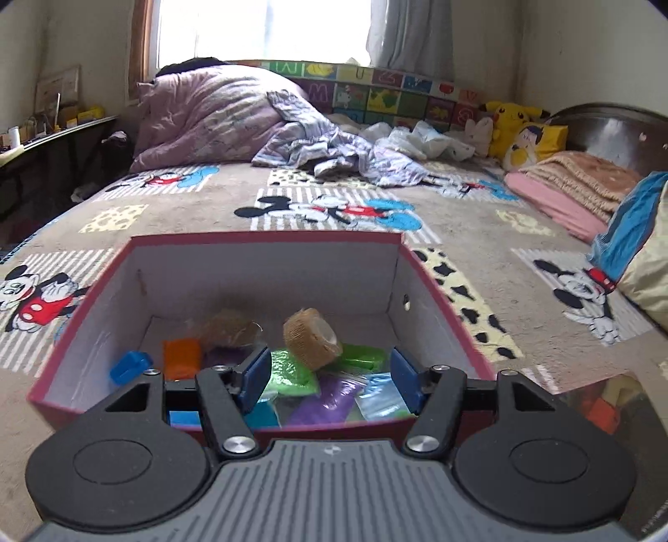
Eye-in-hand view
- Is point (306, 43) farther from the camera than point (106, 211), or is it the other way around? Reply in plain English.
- From the camera's viewpoint, the farther of point (306, 43) and point (106, 211) is point (306, 43).
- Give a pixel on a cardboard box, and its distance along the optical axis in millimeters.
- (267, 267), 301mm
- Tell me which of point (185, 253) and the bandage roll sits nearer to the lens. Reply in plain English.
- From the camera's viewpoint, the closer of point (185, 253) and the bandage roll is the bandage roll.
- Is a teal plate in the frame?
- no
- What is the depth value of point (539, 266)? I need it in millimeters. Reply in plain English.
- The distance between the lens and point (539, 266) is 498mm.
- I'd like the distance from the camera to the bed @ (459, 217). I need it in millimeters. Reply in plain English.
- In camera coordinates, the bed @ (459, 217) has a depth of 661mm.
